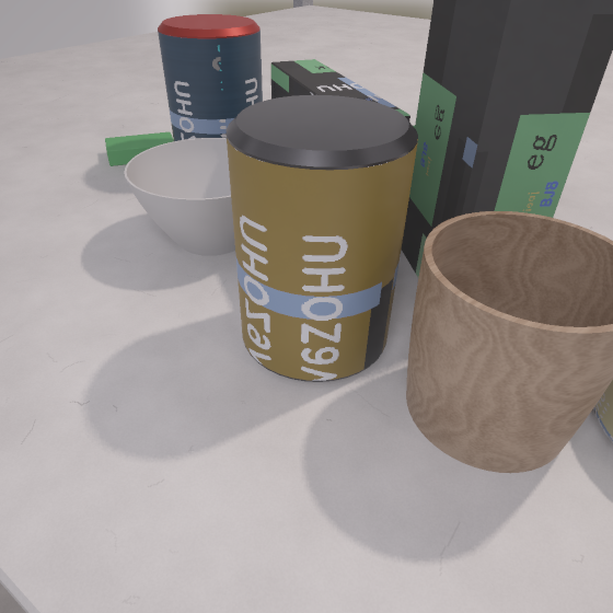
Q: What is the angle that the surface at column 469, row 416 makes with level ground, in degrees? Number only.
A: 86
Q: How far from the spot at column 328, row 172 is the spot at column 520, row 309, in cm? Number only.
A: 11.9
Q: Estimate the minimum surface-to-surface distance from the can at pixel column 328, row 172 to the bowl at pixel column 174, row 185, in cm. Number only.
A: 3.4
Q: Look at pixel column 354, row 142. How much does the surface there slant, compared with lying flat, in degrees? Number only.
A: 0
